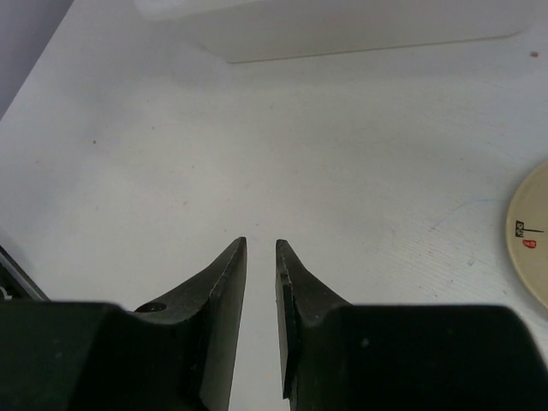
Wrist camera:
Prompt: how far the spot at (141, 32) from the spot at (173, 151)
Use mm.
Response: Approximately 228 mm.

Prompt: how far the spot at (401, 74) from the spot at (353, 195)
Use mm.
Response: Approximately 134 mm.

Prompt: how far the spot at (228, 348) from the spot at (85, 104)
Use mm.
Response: Approximately 543 mm.

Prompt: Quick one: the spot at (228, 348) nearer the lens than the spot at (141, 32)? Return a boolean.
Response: True

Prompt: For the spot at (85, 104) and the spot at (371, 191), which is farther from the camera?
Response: The spot at (85, 104).

